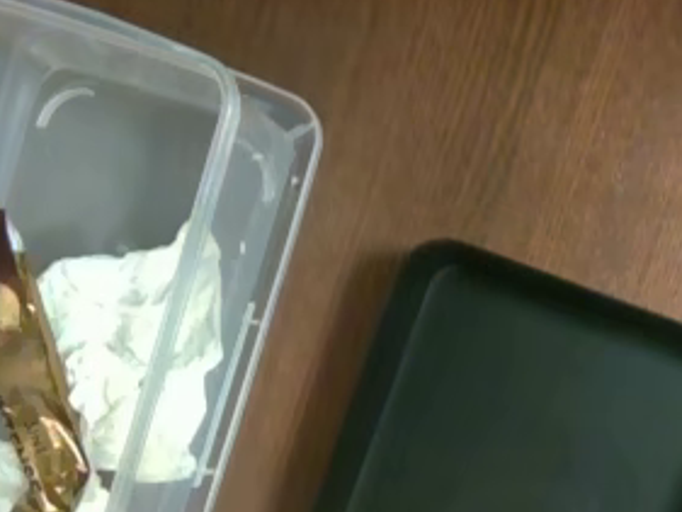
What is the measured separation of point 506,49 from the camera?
0.393 m

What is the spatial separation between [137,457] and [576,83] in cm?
26.6

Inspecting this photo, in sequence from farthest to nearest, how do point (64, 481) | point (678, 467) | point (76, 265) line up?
point (76, 265), point (64, 481), point (678, 467)

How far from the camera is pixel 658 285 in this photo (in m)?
0.365

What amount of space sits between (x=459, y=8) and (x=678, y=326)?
0.189m

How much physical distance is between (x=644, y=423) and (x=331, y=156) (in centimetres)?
20.6

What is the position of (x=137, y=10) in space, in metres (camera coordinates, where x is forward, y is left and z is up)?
(0.455, 0.111, 0.133)

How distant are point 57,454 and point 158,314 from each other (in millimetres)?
85

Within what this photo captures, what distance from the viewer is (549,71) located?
1.267 ft

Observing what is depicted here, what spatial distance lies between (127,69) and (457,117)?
16.8cm

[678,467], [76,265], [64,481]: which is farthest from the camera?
[76,265]

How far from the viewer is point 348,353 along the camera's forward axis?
409 millimetres

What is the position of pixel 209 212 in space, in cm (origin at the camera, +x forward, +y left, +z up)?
(32.4, 5.2, 1.7)

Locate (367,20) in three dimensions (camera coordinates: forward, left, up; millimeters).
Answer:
(416, -15, 120)

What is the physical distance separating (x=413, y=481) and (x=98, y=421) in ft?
0.548

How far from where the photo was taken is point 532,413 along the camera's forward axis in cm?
37.5

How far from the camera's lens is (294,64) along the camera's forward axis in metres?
0.426

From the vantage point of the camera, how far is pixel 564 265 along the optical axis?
379mm

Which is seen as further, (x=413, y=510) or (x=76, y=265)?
(x=76, y=265)

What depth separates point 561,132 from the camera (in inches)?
15.08

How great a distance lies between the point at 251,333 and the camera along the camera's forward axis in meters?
0.421

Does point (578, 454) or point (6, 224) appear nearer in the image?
point (578, 454)
